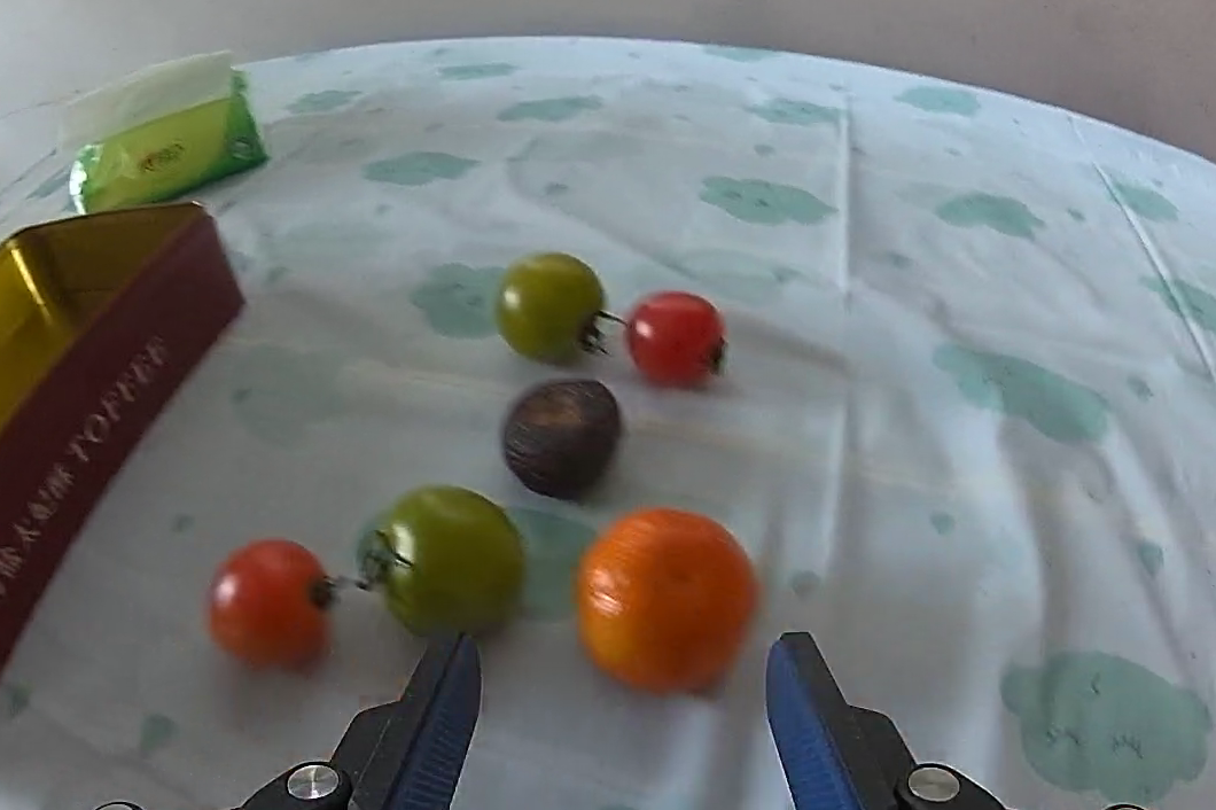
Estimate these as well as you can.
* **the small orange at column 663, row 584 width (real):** 1.5in
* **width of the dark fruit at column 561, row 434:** 1.3in
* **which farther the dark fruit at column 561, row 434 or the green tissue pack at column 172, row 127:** the green tissue pack
